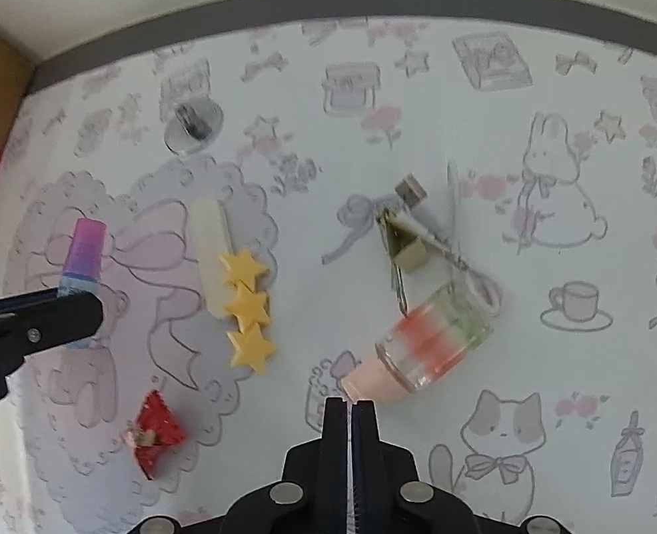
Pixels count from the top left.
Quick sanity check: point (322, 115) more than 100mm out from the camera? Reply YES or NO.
YES

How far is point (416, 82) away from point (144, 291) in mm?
191mm

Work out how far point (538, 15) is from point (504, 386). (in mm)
That's roughly 232mm.

